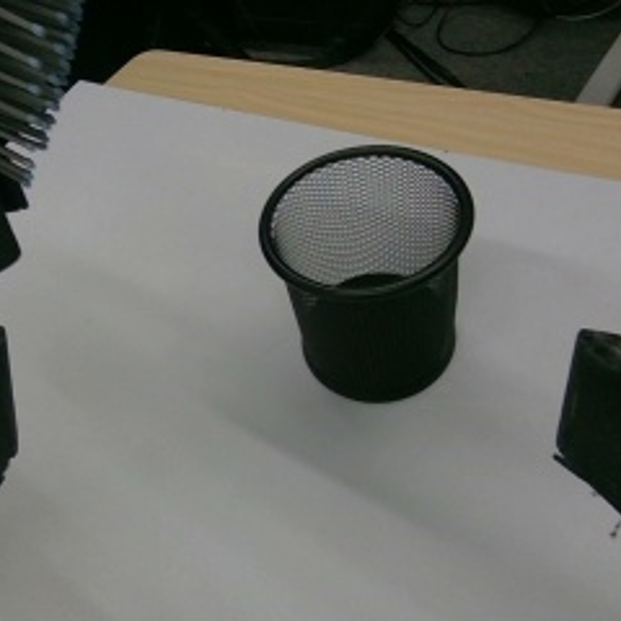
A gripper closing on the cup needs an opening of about 7 centimeters.
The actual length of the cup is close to 13 centimeters.
